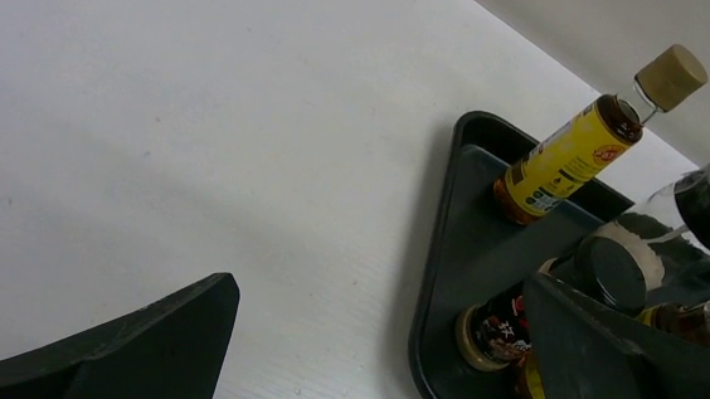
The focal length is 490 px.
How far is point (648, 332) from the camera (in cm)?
9.4
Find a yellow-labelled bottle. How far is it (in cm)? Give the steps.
Location: (608, 127)
Edge pixels: (502, 211), (695, 59)
Span in pixels = √((695 - 502)² + (211 - 59)²) = 246 px
Actual span ≈ 15.1 cm
Depth = focal length × actual span / span in pixels = 490 × 15.1 / 246 = 30.1 cm
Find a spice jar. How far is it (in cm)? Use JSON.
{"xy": [602, 269], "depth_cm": 21.5}
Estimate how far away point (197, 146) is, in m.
0.272
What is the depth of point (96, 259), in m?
0.220
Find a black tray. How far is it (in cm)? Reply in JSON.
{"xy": [480, 253], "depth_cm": 34.0}
